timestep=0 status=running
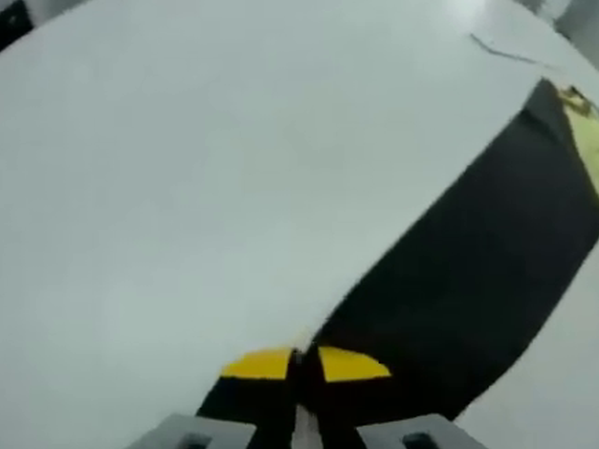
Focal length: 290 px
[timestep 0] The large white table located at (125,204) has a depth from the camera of 0.161 m.
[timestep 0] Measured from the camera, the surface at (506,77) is 0.260 m away.
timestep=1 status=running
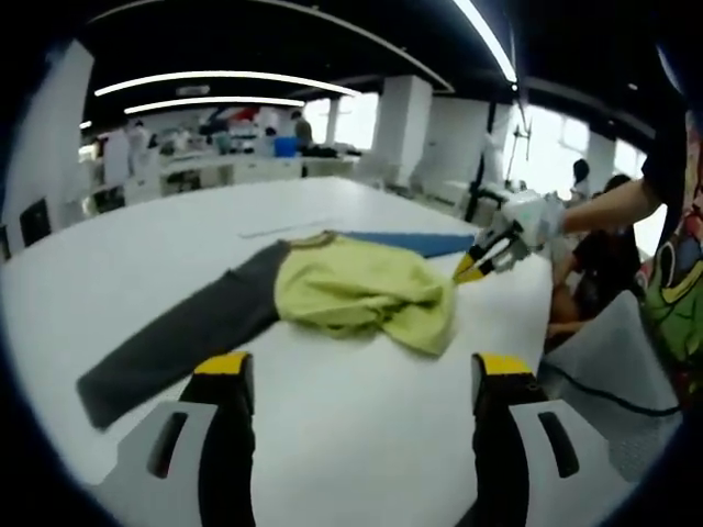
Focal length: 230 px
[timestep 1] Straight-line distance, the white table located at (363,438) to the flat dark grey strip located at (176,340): 0.235 m.
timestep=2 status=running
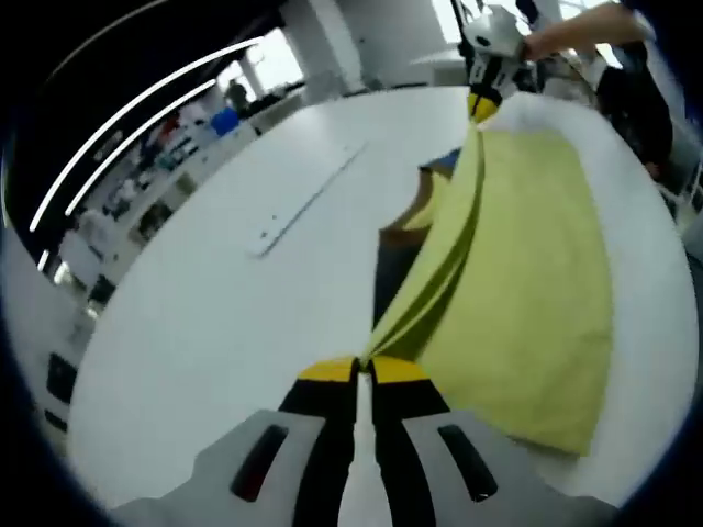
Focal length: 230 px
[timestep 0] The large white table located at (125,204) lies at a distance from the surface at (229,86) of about 0.125 m.
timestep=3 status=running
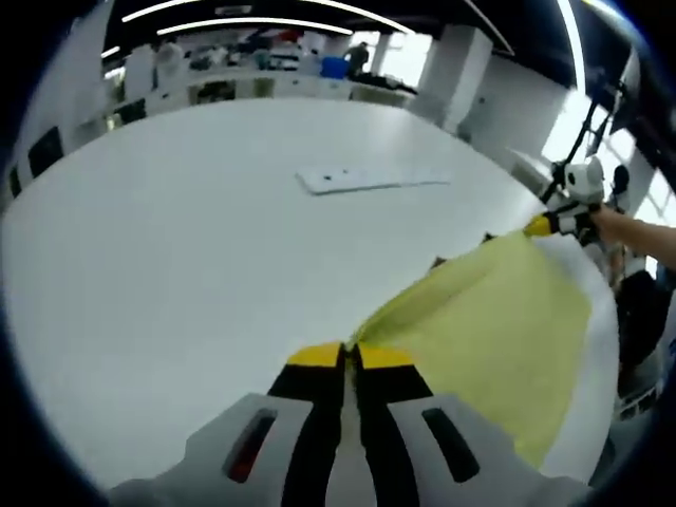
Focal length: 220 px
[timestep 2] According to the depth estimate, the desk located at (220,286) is 0.262 m from the camera.
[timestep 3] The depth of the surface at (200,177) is 0.230 m.
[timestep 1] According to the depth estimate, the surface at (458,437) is 0.159 m from the camera.
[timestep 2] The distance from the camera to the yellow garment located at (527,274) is 0.140 m.
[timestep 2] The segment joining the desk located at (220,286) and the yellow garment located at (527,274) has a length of 0.330 m.
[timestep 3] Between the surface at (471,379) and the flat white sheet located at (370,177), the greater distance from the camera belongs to the flat white sheet located at (370,177).
